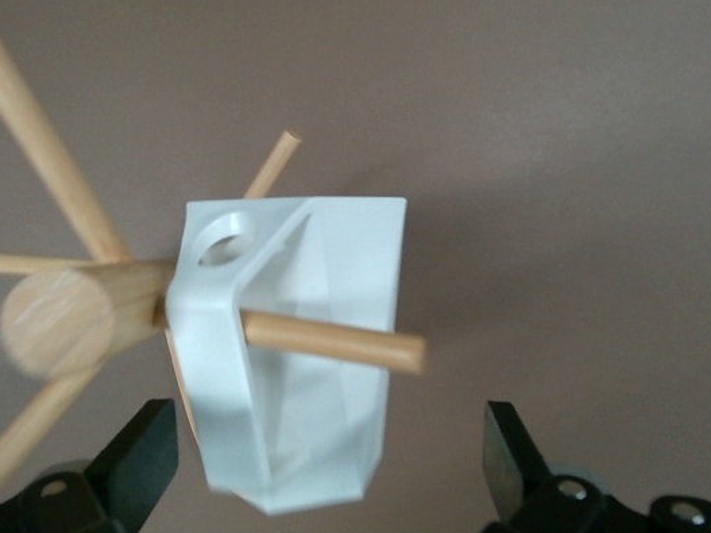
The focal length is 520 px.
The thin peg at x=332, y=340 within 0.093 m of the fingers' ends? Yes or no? Yes
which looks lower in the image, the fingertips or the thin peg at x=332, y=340 The fingertips
